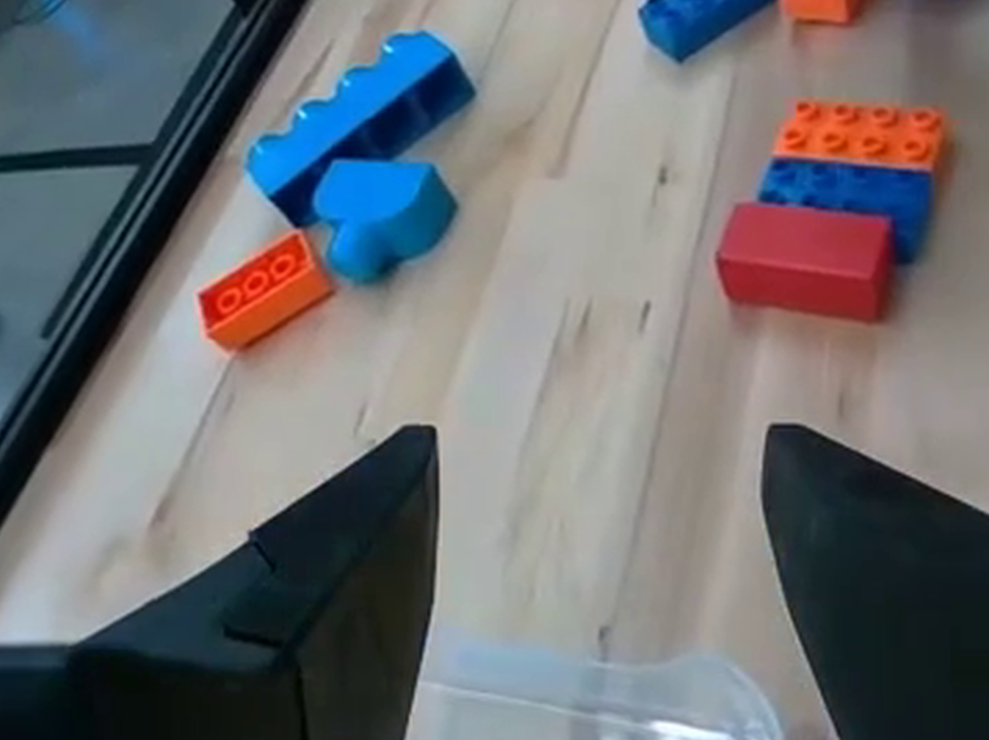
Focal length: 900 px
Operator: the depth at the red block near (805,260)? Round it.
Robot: 33 centimetres.
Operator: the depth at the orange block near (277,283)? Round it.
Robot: 45 centimetres.
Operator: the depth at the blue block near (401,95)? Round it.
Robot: 48 centimetres.
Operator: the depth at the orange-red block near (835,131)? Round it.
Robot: 37 centimetres.
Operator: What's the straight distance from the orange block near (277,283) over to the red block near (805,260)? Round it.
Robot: 26 centimetres.
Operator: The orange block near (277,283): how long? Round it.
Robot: 7 centimetres.
